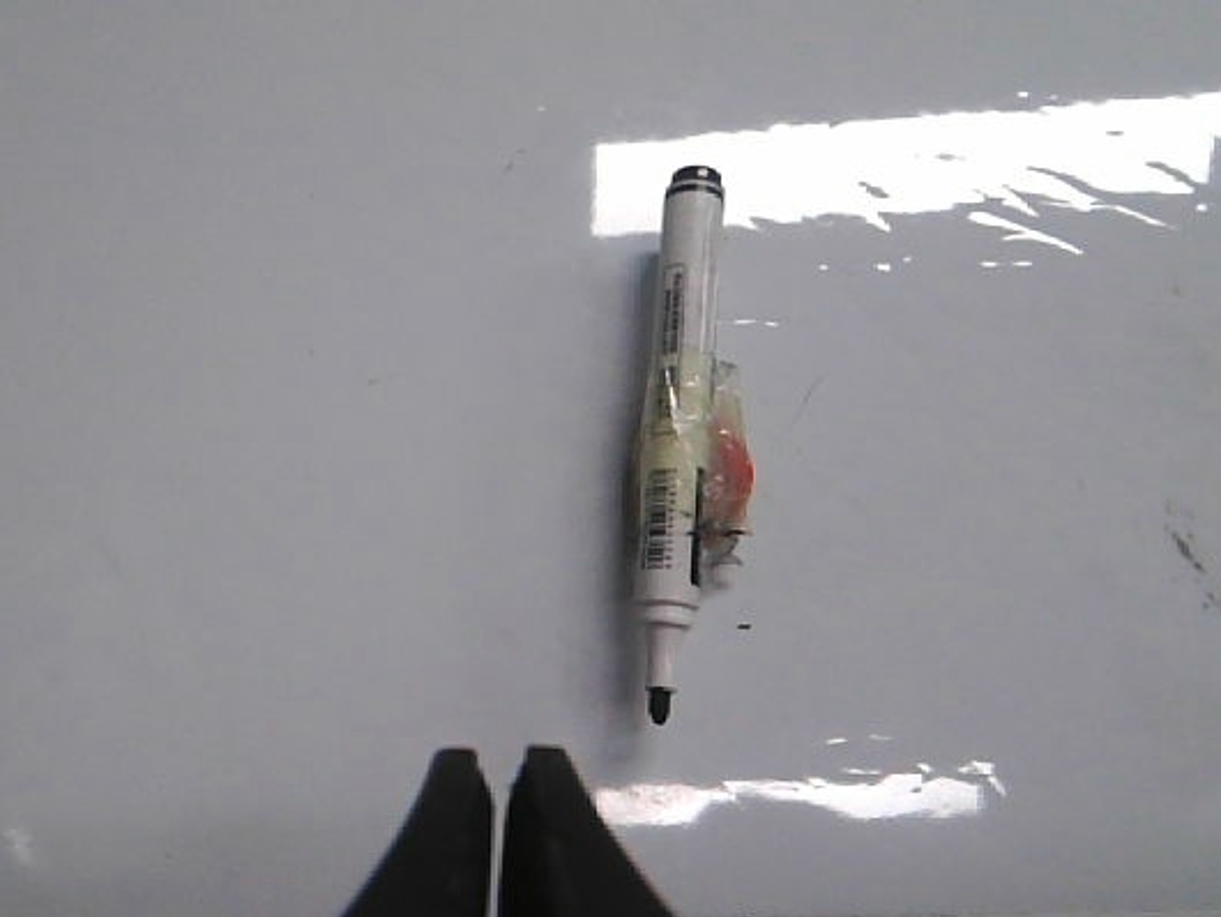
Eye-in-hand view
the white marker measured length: 13.5 cm
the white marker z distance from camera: 26.2 cm
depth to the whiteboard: 28.7 cm
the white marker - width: 1.5 cm
